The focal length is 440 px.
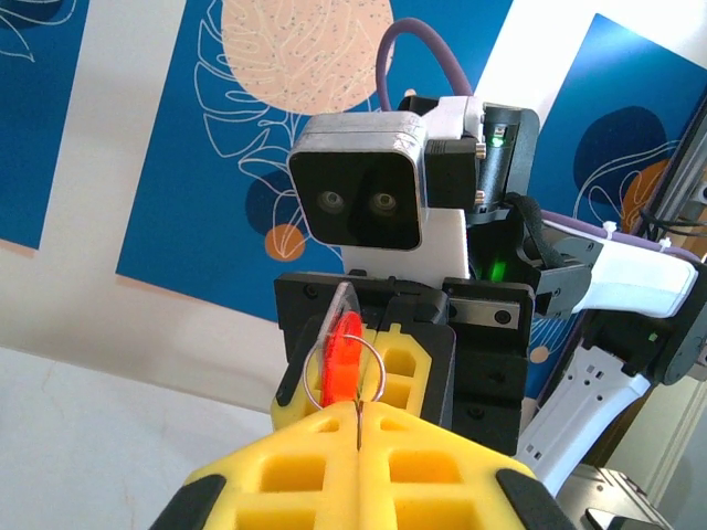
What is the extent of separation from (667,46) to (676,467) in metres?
1.872

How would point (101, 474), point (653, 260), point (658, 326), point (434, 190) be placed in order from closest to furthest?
point (434, 190)
point (653, 260)
point (658, 326)
point (101, 474)

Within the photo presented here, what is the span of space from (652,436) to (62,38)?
89.15 inches

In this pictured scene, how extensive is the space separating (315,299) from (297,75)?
1.724 feet

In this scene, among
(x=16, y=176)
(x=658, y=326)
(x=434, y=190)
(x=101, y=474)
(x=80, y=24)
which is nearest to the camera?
(x=434, y=190)

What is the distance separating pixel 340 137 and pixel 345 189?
16 millimetres

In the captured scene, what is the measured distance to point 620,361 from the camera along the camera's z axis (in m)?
0.429

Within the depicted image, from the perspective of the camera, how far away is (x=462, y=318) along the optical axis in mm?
168

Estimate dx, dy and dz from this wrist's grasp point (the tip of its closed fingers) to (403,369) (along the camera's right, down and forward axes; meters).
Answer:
(0.014, -0.001, 0.045)

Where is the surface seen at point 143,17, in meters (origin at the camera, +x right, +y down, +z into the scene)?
(-0.280, -0.327, 0.569)

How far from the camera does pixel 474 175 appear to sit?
0.135 metres

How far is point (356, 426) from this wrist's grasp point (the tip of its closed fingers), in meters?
0.016

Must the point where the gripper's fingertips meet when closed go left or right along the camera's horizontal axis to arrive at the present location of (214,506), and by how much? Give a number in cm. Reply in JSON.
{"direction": "left", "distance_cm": 2.0}

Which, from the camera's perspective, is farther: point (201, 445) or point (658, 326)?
point (201, 445)

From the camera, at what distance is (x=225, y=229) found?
0.664 m

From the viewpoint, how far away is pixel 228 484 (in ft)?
0.201

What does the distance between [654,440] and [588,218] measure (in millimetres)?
1585

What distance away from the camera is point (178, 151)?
2.046ft

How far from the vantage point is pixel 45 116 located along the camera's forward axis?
59.0 centimetres

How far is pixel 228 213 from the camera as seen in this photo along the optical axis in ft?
2.157

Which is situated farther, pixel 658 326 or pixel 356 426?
pixel 658 326

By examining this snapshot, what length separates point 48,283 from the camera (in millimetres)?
655

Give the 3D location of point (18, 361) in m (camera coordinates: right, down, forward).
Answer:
(-0.463, 0.134, 0.593)

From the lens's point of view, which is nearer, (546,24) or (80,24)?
(80,24)

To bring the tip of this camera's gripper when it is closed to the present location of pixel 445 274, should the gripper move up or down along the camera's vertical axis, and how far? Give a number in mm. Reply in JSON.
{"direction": "up", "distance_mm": 31}

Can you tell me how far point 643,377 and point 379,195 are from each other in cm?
41.3

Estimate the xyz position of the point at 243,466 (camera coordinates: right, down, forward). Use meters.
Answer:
(-0.017, 0.031, 0.066)
